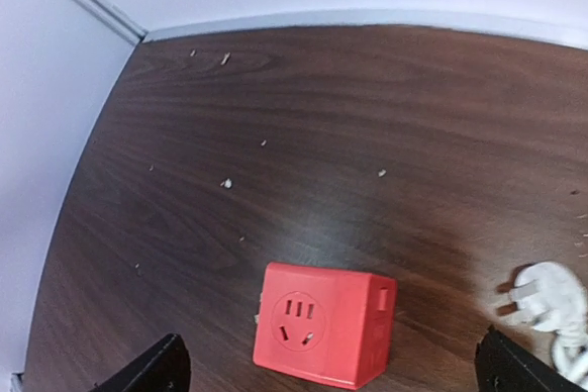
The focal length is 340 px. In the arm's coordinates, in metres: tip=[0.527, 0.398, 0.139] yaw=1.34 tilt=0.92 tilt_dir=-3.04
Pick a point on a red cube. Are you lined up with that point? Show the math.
Red cube: pixel (324, 329)
Where the gripper would land if lowered vertically: (411, 337)
Offset right in the image ≈ -0.031 m
Offset up in the image ≈ 0.008 m
Image right, in the arm's axes = (cos(yaw), sin(yaw)) = (cos(1.34), sin(1.34)) = (0.229, 0.973)
Image up, in the arm's axes = (-sin(yaw), cos(yaw)) = (-0.973, 0.229)
Move = offset right × image right + offset up × image up = -0.031 × (0.229, 0.973) + 0.008 × (-0.973, 0.229) = (-0.015, -0.028) m
New position = tip + move = (0.527, 0.398) + (-0.015, -0.028) = (0.512, 0.370) m
Length of the move = √((-0.015)² + (-0.028)²) = 0.032 m
Lined up (within 0.02 m)? 0.032 ≥ 0.02, so no
